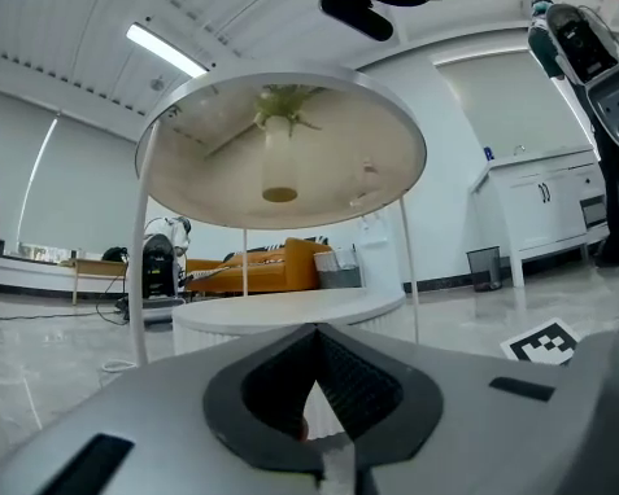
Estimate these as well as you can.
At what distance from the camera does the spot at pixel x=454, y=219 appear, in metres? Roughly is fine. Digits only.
1.43

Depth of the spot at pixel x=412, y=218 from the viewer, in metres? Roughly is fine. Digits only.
1.62

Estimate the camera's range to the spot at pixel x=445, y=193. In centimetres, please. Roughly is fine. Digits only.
147

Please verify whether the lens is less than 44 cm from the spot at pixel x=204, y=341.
Yes

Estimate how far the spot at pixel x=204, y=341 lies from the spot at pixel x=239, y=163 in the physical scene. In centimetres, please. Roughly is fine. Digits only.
26

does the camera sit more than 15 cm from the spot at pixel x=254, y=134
Yes

